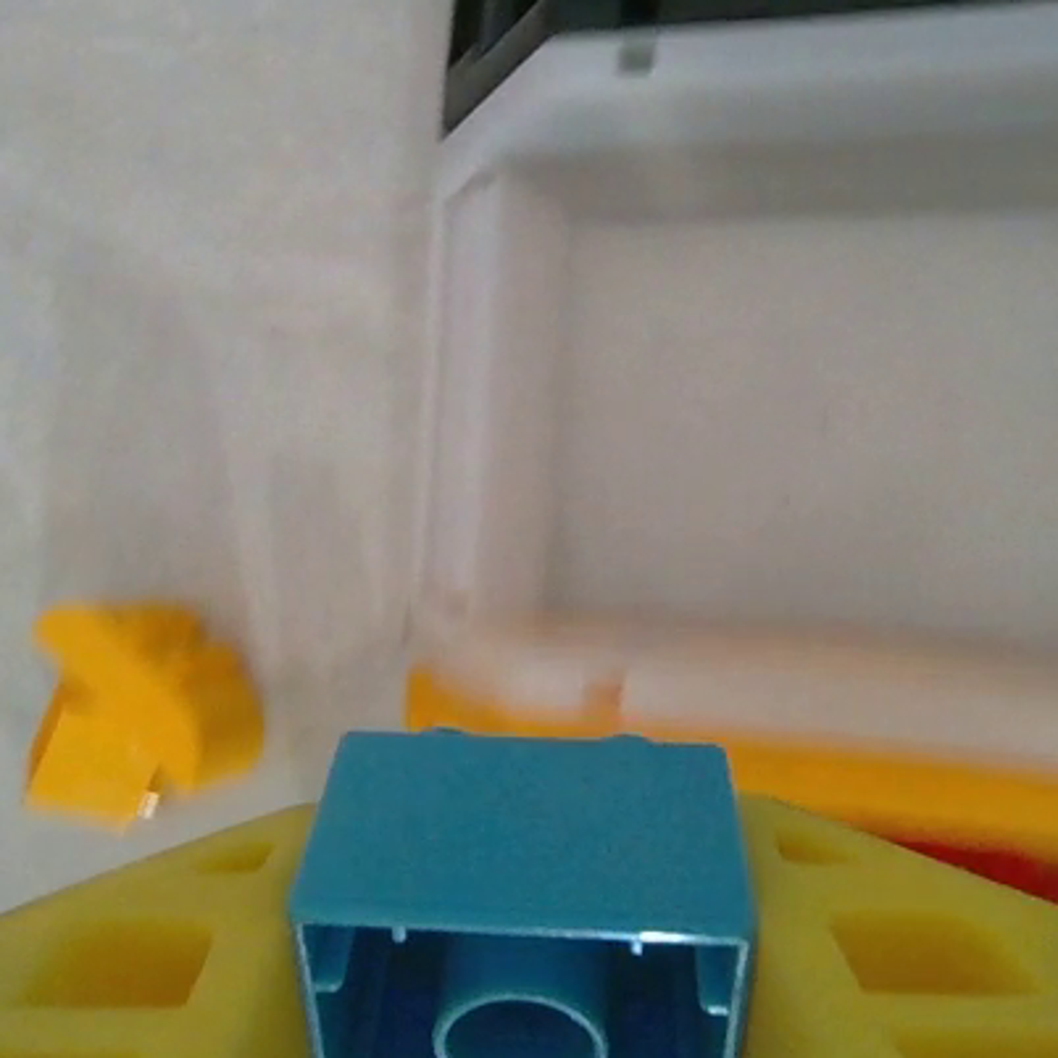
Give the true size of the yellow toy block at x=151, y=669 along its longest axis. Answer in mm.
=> 60 millimeters
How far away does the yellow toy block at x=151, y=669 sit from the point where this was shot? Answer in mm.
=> 258 millimeters
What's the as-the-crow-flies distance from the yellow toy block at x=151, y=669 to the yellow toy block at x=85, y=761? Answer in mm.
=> 37 millimeters
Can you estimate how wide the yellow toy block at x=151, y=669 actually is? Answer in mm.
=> 32 millimeters
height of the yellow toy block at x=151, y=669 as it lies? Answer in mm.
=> 33 millimeters
